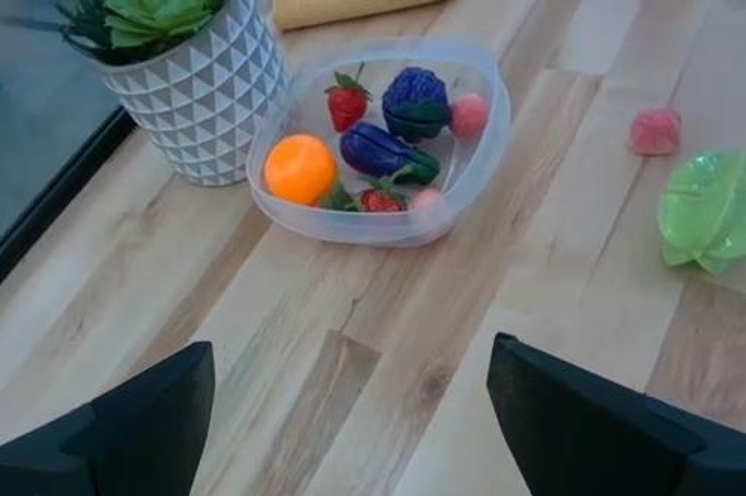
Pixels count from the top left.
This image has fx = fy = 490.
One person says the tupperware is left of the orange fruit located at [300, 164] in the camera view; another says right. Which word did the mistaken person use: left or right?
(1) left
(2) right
1
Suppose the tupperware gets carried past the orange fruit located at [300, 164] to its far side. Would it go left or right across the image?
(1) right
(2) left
2
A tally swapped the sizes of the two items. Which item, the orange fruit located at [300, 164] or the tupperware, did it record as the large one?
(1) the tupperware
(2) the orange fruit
2
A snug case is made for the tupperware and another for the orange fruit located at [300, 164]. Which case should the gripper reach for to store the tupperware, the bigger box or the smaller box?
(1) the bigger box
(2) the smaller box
1
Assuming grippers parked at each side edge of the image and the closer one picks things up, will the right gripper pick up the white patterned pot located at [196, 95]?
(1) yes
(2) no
2
